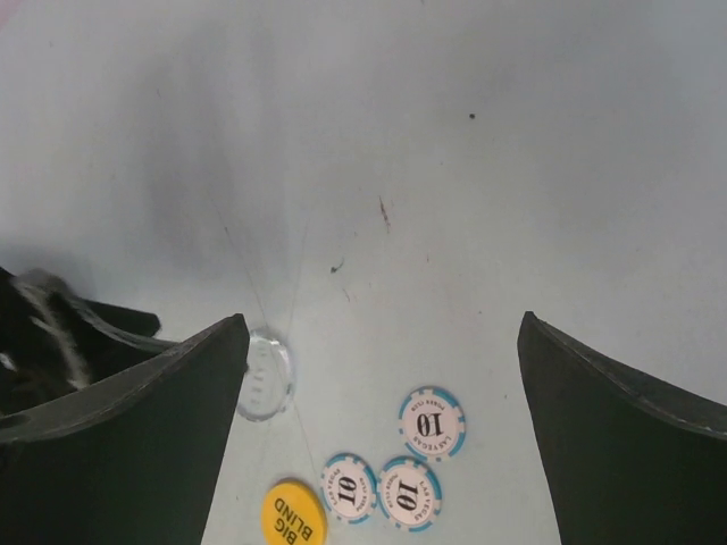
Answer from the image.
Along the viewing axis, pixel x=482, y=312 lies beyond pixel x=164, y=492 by 17.0 centimeters.
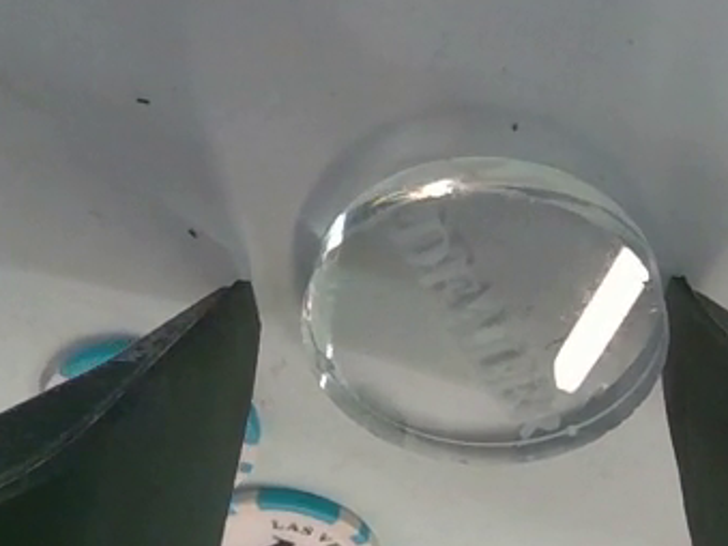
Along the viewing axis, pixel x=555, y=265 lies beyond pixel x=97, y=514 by 5.1 centimeters.
